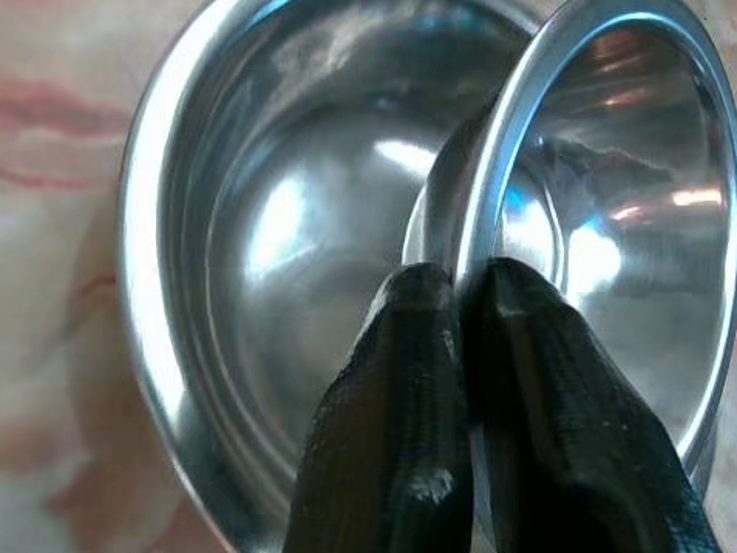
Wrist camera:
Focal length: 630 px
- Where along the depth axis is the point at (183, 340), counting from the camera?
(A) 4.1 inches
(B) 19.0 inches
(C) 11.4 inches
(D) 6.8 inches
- A
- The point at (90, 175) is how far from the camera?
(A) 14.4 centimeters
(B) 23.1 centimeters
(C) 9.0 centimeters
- A
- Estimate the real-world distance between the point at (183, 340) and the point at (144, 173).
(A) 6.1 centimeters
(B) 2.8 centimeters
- B
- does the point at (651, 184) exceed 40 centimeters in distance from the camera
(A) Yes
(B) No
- B
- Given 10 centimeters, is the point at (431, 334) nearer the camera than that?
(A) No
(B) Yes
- B
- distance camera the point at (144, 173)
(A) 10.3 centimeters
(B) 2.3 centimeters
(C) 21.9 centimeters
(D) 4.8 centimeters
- A
